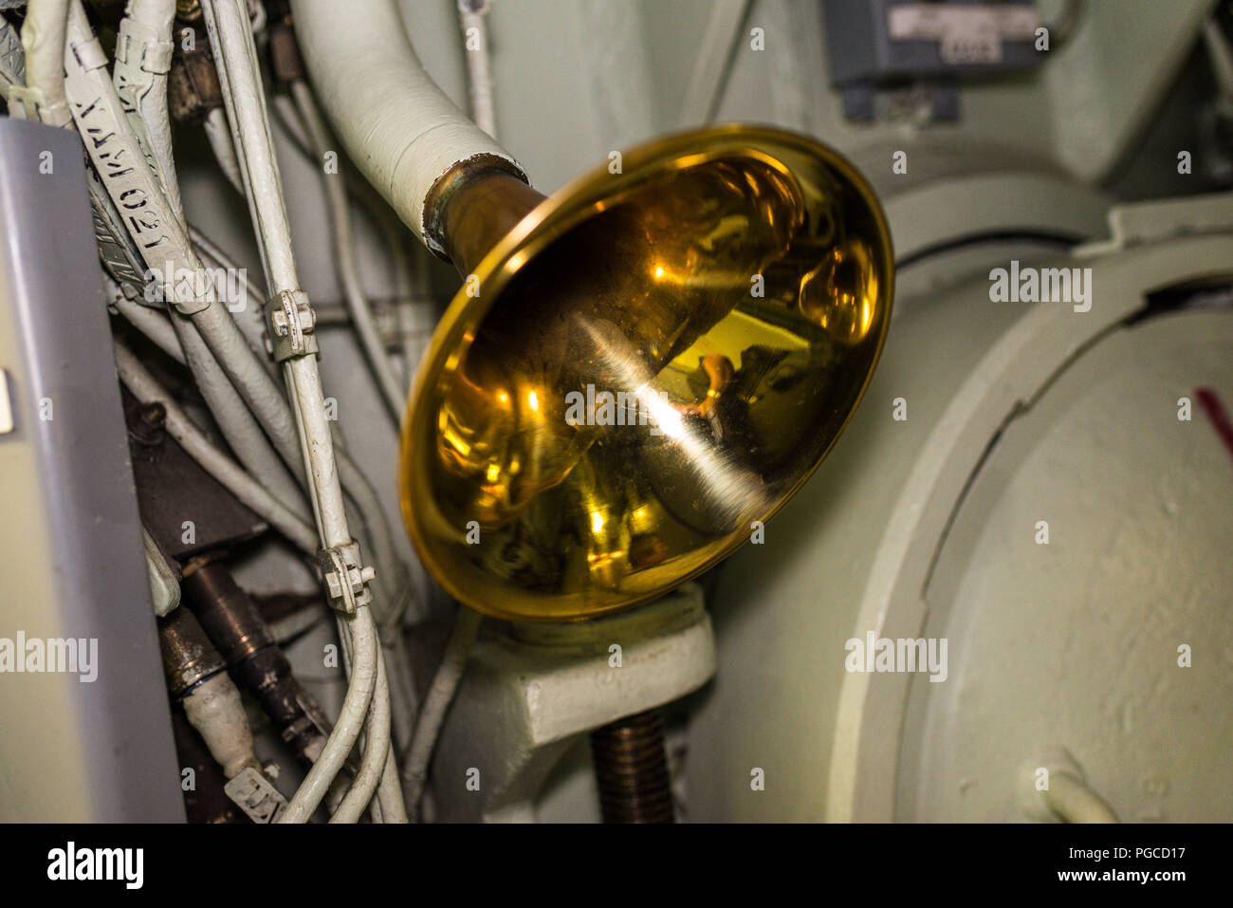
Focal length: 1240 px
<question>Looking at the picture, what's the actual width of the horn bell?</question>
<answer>168 millimeters</answer>
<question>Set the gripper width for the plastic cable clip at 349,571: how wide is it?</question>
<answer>15 millimeters</answer>
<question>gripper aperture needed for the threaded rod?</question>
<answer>26 millimeters</answer>
